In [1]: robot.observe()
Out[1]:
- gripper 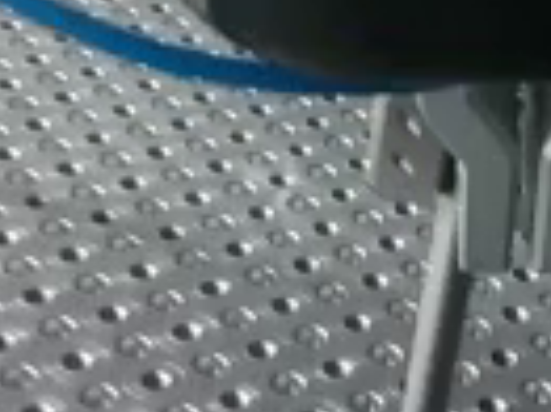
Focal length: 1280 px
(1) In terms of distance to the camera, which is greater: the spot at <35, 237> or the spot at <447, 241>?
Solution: the spot at <35, 237>
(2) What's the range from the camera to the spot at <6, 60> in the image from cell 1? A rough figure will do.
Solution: approx. 45cm
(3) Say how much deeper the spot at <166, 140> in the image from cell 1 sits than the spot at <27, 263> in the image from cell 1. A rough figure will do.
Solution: approx. 6cm
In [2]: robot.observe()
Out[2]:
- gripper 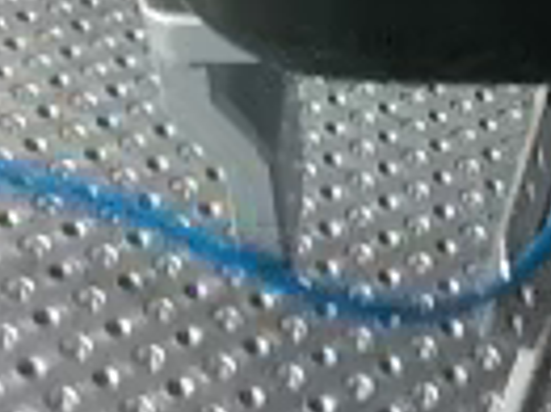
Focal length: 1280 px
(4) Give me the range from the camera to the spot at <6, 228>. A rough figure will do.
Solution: approx. 40cm
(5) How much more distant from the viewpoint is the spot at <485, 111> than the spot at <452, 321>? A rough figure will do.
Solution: approx. 10cm
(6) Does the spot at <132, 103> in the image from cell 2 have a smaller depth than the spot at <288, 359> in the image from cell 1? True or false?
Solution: false
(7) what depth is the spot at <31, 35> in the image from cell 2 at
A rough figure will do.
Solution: approx. 49cm
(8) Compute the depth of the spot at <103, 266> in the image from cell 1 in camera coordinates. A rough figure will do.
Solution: approx. 35cm
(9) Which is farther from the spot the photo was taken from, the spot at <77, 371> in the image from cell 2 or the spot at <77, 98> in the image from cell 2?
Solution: the spot at <77, 98> in the image from cell 2
